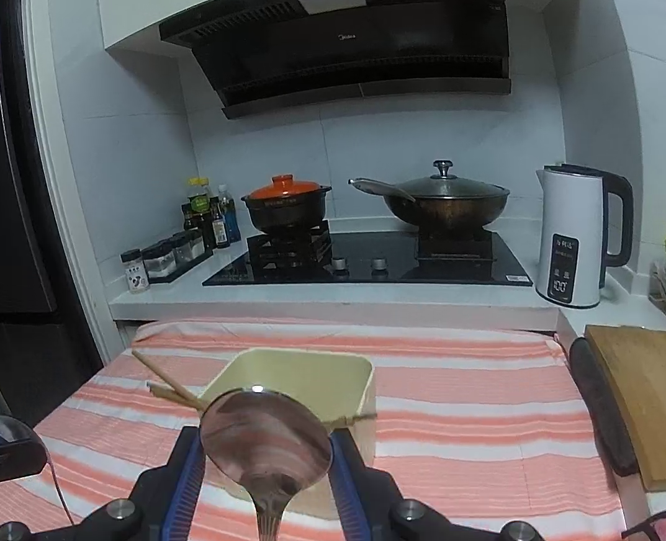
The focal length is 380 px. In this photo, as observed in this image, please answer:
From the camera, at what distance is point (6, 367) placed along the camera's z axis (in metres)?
1.10

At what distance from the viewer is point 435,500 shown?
337 mm

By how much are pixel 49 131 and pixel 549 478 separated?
1124 mm

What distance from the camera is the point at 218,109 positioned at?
48.88 inches

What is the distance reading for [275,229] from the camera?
1.00 metres

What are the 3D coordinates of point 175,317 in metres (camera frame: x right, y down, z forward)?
(-0.360, 0.102, 0.818)

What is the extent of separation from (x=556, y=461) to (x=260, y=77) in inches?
44.92

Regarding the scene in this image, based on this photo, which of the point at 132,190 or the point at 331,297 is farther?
the point at 132,190

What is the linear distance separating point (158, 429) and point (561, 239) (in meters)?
0.73

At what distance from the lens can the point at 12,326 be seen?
0.97 meters

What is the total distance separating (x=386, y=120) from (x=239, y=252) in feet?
2.07

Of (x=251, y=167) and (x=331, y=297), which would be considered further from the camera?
(x=251, y=167)

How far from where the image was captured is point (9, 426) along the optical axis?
125mm

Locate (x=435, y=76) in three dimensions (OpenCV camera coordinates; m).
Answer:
(0.315, -0.568, 0.985)

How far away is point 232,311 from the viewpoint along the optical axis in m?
0.77

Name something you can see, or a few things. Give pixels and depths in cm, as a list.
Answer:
- rounder spoon (265,440): 10.0 cm
- kettle (575,241): 57.4 cm

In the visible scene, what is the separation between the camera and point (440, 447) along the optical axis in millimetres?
411

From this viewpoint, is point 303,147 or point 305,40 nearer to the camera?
point 305,40
